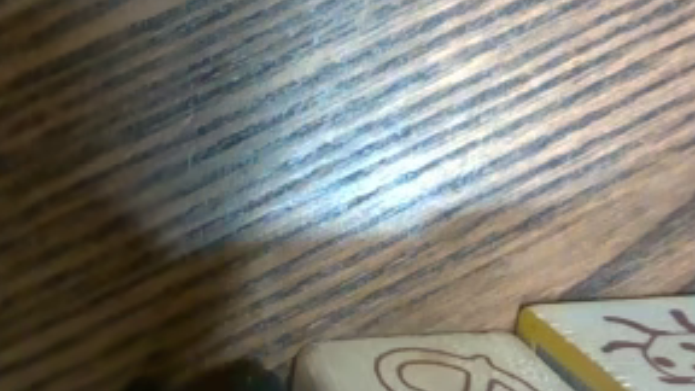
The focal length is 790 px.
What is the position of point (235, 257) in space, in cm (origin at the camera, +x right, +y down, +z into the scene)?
(-1.3, 0.7, 9.3)

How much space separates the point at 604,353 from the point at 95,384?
0.060m

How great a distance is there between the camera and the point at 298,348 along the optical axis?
0.329ft

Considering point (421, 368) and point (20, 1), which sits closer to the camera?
point (20, 1)

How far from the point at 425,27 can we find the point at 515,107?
0.052 feet

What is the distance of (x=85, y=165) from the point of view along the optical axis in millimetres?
83

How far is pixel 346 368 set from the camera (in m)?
0.097

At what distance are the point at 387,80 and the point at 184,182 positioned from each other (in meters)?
0.026

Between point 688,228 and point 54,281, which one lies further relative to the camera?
point 688,228

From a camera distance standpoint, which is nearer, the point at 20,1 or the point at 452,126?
the point at 20,1

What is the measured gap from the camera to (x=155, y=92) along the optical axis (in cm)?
8.3

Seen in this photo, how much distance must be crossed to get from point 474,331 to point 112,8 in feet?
0.205

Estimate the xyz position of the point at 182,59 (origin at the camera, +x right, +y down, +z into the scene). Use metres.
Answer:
(-0.018, -0.015, 0.083)

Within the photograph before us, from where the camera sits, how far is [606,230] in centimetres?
11.0

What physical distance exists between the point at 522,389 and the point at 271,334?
0.029 meters

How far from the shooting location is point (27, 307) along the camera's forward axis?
8.6cm

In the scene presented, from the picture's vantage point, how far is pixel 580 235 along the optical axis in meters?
0.109

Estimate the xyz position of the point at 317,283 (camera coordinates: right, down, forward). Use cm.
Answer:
(-0.4, 1.1, 9.8)

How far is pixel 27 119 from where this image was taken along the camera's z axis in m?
0.079

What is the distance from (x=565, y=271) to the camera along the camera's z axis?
0.110 m
